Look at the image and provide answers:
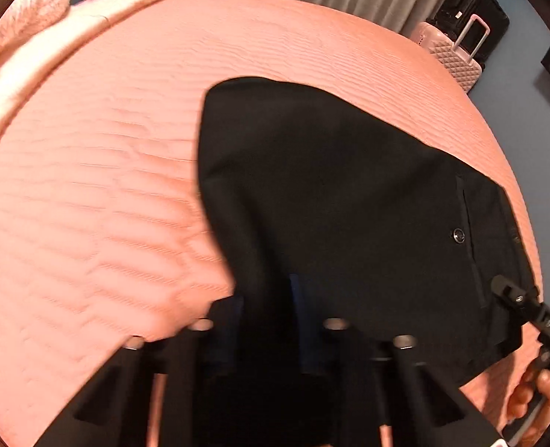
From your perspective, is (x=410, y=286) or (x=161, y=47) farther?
(x=161, y=47)

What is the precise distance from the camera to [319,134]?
180 millimetres

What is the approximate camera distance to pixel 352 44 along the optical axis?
0.362 metres

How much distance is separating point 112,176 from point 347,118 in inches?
8.33

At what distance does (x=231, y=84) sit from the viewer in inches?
7.70

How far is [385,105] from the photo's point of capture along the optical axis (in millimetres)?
255

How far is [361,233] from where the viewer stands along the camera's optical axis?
0.517ft

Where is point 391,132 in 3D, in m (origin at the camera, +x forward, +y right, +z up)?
(0.207, 0.124, 0.097)

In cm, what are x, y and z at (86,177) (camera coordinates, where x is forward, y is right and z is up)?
(13.2, -15.0, 3.7)

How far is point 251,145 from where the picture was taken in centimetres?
16.4

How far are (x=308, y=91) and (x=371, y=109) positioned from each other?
0.093m

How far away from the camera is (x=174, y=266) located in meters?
0.125

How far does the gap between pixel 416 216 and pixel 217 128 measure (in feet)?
0.608

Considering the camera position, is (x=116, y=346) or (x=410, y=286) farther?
(x=410, y=286)

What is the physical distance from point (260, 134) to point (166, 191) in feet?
0.274

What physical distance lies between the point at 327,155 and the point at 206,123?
0.103 metres

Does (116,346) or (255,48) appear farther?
(255,48)

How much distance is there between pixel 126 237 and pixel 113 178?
2.05 inches

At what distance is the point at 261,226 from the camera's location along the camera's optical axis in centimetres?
14.2

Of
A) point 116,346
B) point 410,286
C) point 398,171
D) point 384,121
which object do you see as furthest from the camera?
point 384,121

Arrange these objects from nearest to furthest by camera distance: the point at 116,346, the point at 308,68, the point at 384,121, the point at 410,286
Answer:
the point at 116,346
the point at 410,286
the point at 384,121
the point at 308,68

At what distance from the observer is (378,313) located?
13.6 centimetres

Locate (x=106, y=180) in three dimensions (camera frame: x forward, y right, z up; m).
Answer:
(0.136, -0.127, 0.033)
